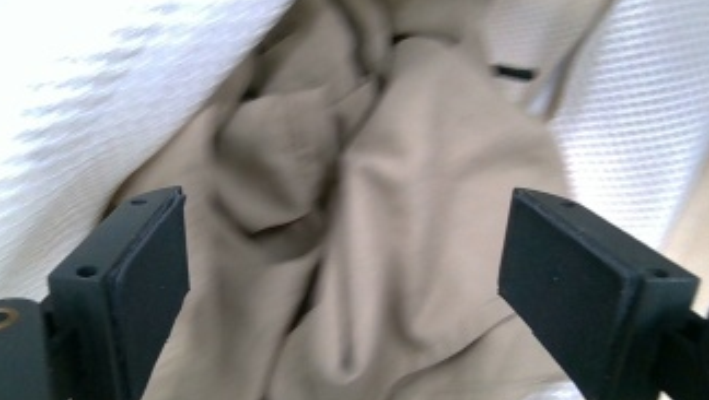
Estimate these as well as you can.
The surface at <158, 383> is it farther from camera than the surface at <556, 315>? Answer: Yes.
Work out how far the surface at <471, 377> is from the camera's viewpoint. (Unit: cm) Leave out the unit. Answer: 17.7
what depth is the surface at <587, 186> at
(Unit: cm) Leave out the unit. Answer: 23.0
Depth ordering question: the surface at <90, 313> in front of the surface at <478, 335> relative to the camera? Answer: Yes.
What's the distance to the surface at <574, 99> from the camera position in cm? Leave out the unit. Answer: 25.2
